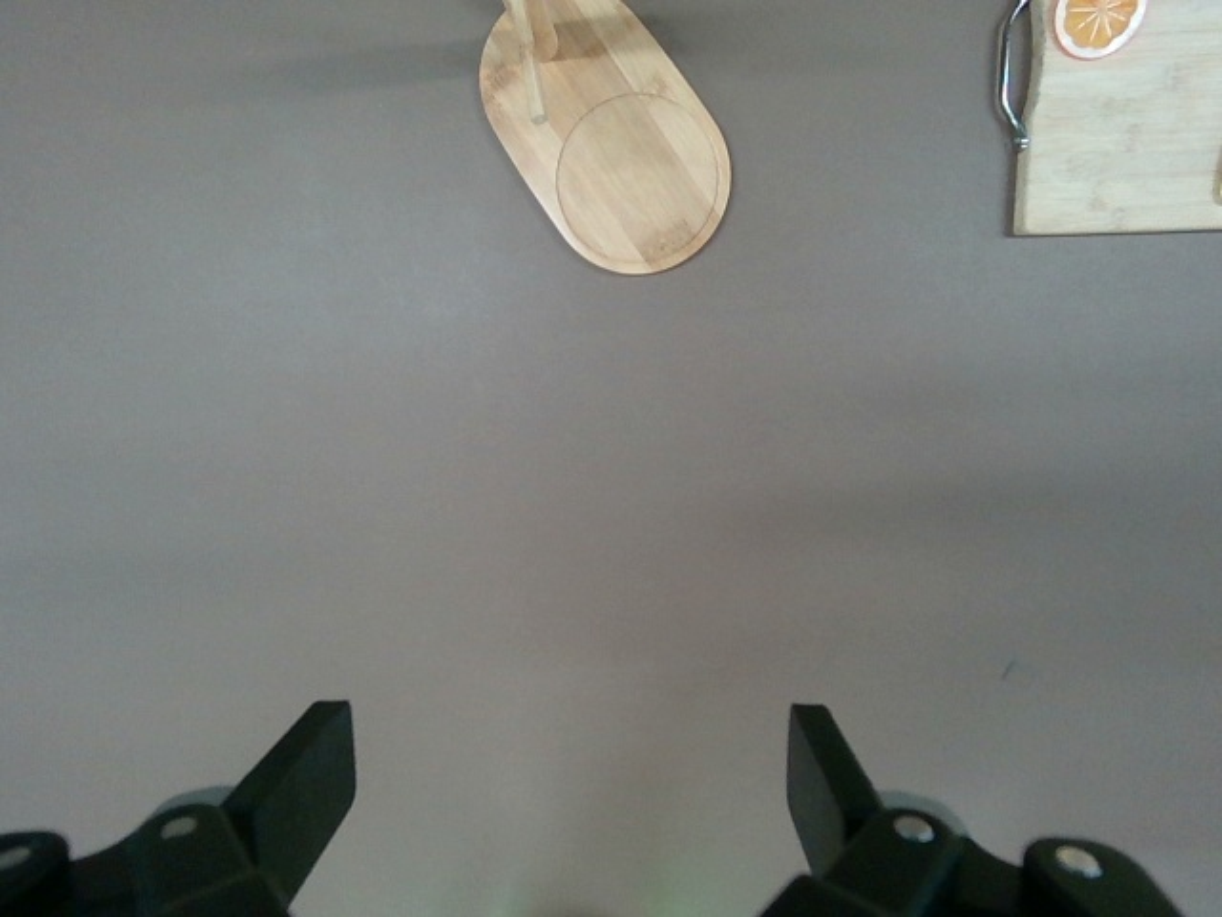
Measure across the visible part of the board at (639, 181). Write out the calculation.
Physical size ≈ 17.5 cm
Edge pixels: (553, 52), (689, 256)
Size in pixels = √((689 − 553)² + (256 − 52)²) = 245 px
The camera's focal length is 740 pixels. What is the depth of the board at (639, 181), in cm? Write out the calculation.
Distance from the camera = focal length × physical size ÷ size in pixels = 740 × 17.5 ÷ 245 = 52.9 cm
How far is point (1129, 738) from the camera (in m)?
0.624
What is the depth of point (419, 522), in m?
0.614
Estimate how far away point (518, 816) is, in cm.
66.3
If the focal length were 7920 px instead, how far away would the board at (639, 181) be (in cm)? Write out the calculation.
Distance from the camera = focal length × physical size ÷ size in pixels = 7920 × 17.5 ÷ 245 = 565.7 cm
